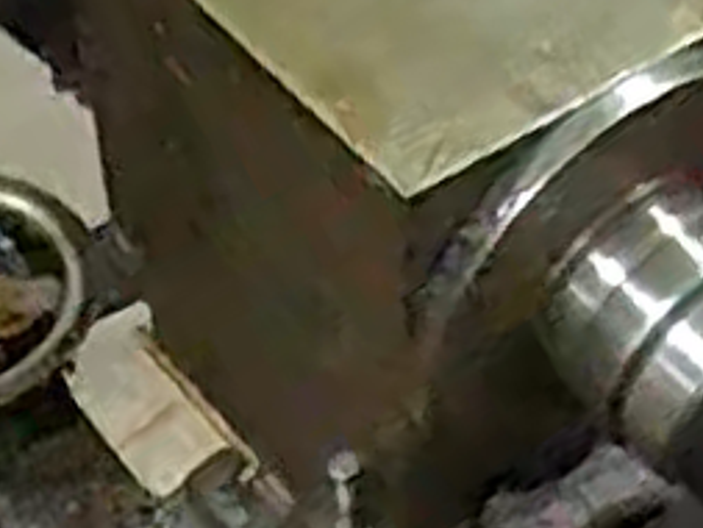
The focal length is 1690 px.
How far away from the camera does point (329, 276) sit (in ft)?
2.329

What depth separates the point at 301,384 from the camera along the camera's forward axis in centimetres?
73.8

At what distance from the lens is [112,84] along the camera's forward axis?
0.670m

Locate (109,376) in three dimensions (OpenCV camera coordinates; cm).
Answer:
(-23.2, 10.8, 165.5)

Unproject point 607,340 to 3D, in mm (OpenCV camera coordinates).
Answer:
(71, 21, 468)

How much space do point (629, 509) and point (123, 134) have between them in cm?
25.1

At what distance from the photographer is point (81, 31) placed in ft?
2.156

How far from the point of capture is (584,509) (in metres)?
0.597

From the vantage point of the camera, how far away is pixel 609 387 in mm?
469

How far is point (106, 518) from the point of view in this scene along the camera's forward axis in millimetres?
727

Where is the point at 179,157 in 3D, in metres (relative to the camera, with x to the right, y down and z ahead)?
(-0.069, -0.043, 0.689)

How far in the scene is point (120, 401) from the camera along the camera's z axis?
1.657m

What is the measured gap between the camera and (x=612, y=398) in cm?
46.9

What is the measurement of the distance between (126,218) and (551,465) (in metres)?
0.220

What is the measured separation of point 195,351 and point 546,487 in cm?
19.6

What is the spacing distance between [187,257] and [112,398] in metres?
0.965
